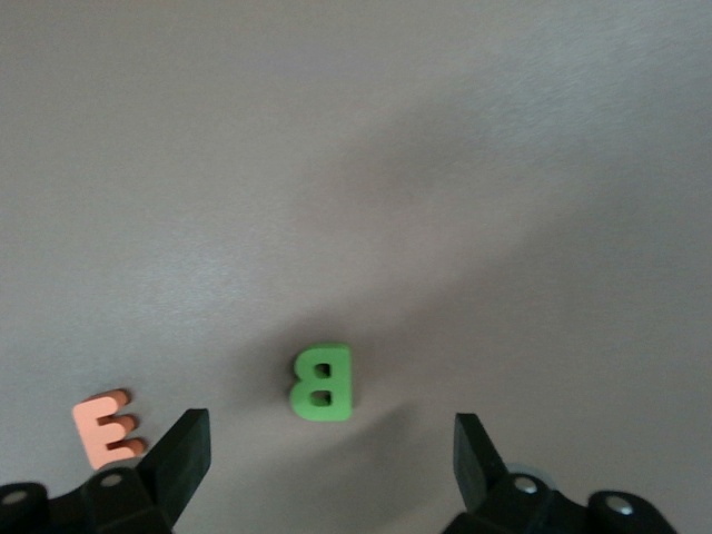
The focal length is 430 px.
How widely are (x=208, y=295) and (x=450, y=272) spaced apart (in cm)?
10.2

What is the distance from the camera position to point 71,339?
18.7cm

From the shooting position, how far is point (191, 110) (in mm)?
174

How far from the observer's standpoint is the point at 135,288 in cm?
18.4

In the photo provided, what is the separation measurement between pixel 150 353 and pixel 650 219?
0.22 m

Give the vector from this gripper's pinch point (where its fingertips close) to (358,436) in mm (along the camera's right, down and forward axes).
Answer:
(10, 10, 25)

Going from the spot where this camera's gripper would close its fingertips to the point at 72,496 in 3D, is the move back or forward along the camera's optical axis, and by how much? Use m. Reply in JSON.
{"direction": "back", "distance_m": 0.058}

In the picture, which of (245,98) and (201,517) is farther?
(201,517)

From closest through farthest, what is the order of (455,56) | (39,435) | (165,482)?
1. (165,482)
2. (455,56)
3. (39,435)

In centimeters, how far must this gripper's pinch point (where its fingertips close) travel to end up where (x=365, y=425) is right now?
2.8

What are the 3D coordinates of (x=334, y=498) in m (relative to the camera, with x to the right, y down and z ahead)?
(-0.011, 0.102, 0.193)

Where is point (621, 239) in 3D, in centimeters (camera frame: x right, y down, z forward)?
(10.7, -1.3, 17.6)

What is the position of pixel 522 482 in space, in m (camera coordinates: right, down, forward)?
(0.040, 0.052, 0.105)

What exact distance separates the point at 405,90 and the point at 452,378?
121mm

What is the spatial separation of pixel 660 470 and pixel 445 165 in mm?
162

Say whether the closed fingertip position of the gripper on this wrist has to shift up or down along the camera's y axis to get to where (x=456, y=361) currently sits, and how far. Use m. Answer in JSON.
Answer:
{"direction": "up", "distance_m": 0.024}

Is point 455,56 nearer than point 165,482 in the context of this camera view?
No

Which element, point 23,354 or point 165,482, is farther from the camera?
point 23,354

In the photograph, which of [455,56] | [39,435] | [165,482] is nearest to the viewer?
[165,482]

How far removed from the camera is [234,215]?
179 mm

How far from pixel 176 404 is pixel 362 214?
11.7 centimetres

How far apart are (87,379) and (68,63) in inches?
5.24

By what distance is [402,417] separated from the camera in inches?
7.38

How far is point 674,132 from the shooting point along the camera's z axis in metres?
0.17

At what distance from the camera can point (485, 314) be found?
181mm

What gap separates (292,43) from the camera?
170 millimetres

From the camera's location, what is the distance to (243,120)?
17.4 cm
